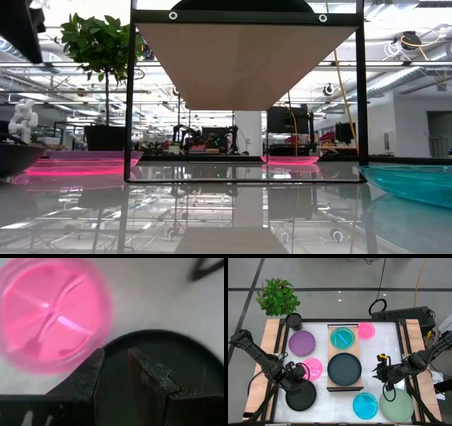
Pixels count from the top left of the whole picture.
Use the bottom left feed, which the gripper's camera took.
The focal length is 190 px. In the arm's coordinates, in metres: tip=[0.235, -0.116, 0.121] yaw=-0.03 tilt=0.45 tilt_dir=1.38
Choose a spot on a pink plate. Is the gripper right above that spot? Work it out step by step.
Pink plate: at (48, 312)
Where the gripper would land: (98, 349)
Gap right in the image ≈ -0.066 m
Gap up in the image ≈ 0.048 m
Image right, in the arm's axes = (cos(yaw), sin(yaw)) = (cos(-0.03), sin(-0.03)) = (1.000, -0.030)
Image up, in the arm's axes = (-sin(yaw), cos(yaw)) = (0.030, 1.000)
Move = gap right × image right + gap up × image up = -0.066 × (1.000, -0.030) + 0.048 × (0.030, 1.000) = (-0.065, 0.050) m
Target = tip + move = (0.235, -0.116) + (-0.065, 0.050) = (0.170, -0.066) m
Length of the move = √((-0.065)² + 0.050²) = 0.082 m
Lined up (within 0.02 m)? 0.082 ≥ 0.02, so no
